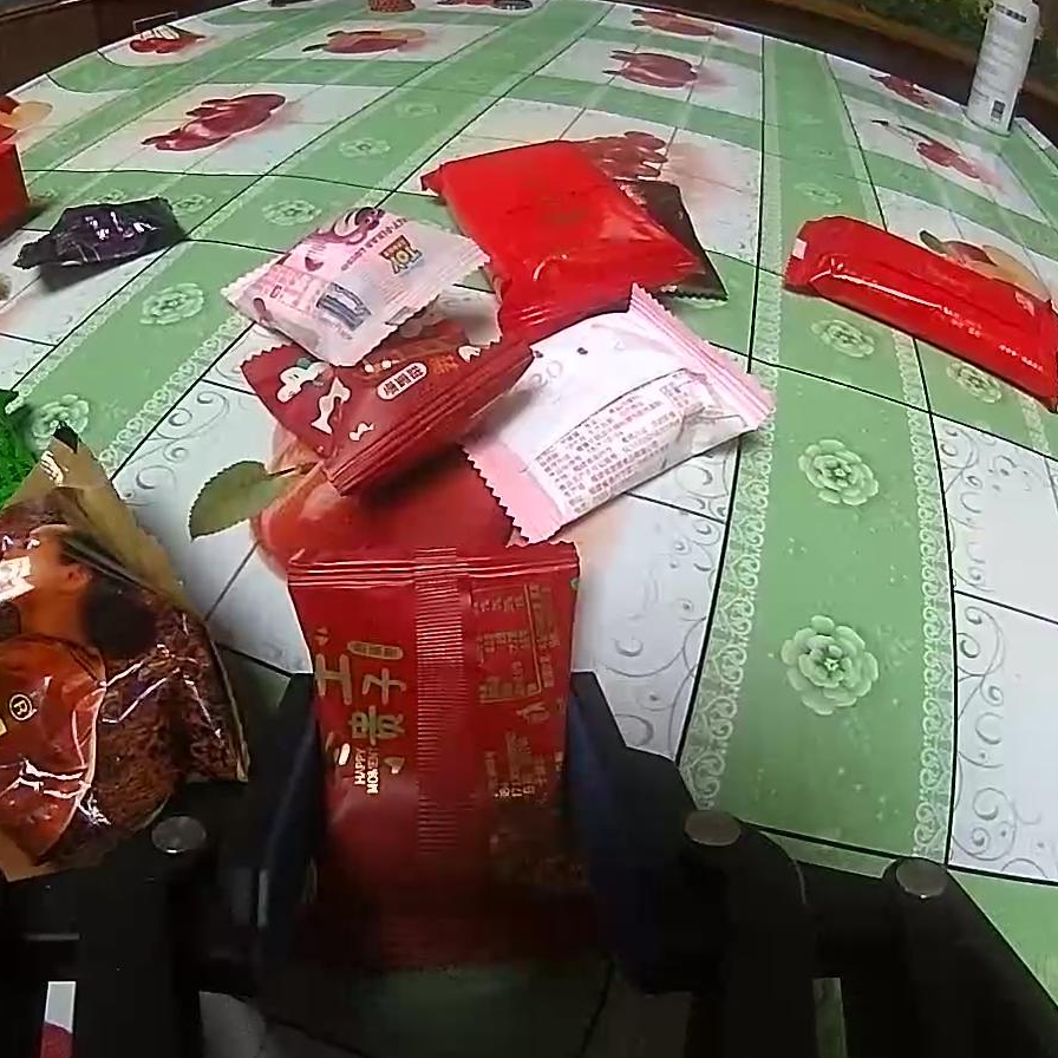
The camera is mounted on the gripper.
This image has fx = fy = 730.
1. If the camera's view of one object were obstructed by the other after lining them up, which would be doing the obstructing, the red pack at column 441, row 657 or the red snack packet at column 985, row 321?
the red pack
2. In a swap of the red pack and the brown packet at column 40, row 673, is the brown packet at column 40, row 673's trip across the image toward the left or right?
right
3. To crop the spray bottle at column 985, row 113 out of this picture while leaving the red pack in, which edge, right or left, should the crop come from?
right
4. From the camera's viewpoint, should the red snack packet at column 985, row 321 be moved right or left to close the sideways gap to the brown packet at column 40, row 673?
left
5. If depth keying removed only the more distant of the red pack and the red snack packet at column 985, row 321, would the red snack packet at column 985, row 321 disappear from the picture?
yes
